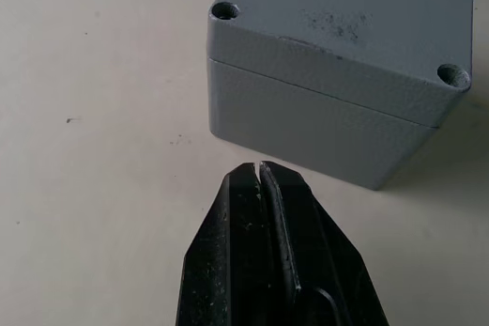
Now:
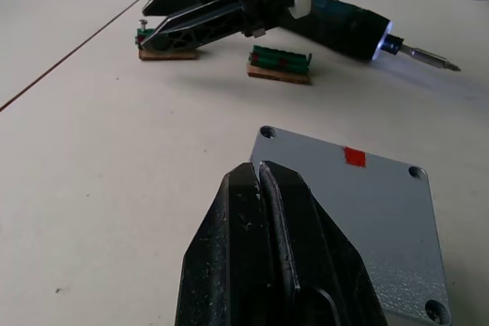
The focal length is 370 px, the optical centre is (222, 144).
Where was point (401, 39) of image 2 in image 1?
out of view
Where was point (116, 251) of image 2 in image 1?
[127, 80]
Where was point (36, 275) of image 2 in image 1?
[44, 108]
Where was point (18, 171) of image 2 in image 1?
[8, 17]
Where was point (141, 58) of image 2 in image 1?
out of view
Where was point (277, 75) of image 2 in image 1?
out of view
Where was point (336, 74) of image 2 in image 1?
out of view
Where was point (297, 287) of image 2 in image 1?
on the gripper
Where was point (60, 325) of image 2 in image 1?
[77, 149]
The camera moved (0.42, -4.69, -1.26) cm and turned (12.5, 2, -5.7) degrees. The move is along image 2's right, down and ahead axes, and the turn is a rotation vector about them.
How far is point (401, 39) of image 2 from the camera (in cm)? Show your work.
In image 1: out of view, so can't triangulate
Estimated depth ≈ 30.4 cm
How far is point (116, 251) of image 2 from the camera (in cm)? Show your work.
In image 1: (127, 80)
Lens distortion: small
Without the rotation = (127, 80) rotated by (-12.5, -2, 5.7) degrees = (118, 151)
Disparity in y = 151 − 251 = -100 px
Pixels from centre = 151 − 144 = 7 px
Depth = (focal length × move down − pixels from centre × move ahead) ÷ disparity = (370 × (-4.69) − 7 × (-1.26)) ÷ (-100) = (-1735.3 − (-8.82)) ÷ (-100) = -1726.48 ÷ (-100) = 17.3 cm
